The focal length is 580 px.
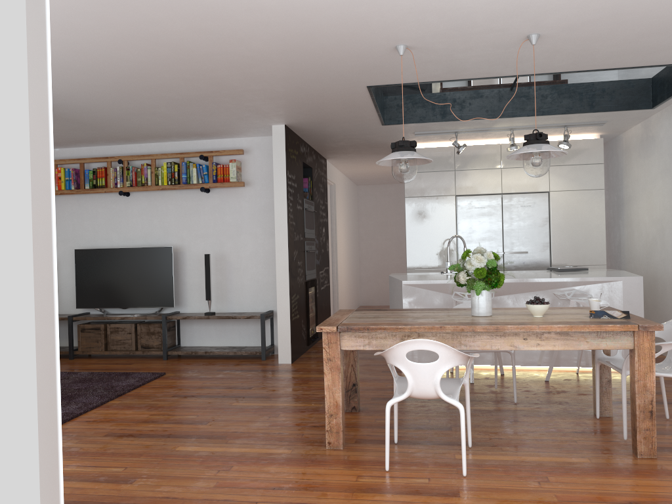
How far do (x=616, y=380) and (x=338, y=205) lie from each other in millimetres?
5521

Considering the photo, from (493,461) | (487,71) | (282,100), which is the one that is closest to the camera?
(493,461)

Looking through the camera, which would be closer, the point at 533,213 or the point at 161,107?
the point at 161,107

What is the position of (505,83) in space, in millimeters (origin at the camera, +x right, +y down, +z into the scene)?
(1701, -1694, 5834)

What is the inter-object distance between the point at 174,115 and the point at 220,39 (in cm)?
210

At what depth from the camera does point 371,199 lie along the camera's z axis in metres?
12.1

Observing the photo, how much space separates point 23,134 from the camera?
5.44 ft

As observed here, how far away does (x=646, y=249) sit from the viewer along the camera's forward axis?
642cm

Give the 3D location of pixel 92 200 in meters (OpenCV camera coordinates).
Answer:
(-2.95, -0.62, 7.03)

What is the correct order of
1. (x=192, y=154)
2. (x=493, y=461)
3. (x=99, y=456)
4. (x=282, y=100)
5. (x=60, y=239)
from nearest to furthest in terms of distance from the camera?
(x=493, y=461) → (x=99, y=456) → (x=282, y=100) → (x=192, y=154) → (x=60, y=239)

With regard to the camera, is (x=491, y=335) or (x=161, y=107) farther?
(x=161, y=107)

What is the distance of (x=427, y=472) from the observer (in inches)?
121

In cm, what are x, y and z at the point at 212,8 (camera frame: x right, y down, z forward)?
(-67, -132, 315)

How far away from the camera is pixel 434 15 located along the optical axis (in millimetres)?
3325

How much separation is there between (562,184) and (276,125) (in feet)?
11.7

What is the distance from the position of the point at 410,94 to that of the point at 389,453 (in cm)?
402

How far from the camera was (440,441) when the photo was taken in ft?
11.6

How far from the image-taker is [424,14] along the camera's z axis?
3.31 m

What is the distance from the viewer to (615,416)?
395 cm

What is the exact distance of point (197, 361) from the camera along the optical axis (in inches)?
251

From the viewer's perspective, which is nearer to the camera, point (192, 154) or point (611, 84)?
point (611, 84)

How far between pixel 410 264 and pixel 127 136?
145 inches

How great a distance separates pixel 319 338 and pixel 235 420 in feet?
11.7
